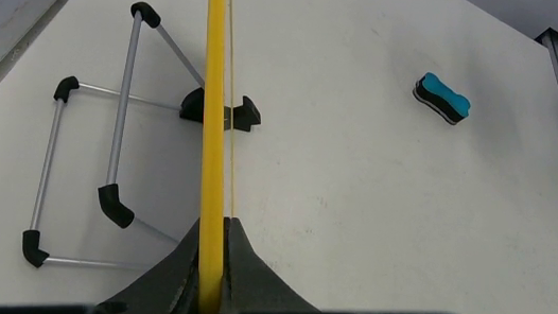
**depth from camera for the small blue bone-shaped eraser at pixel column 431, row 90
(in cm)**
51.8 centimetres.

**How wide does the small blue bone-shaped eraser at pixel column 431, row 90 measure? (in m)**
0.034 metres.

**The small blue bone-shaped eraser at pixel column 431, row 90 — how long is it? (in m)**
0.075 metres.

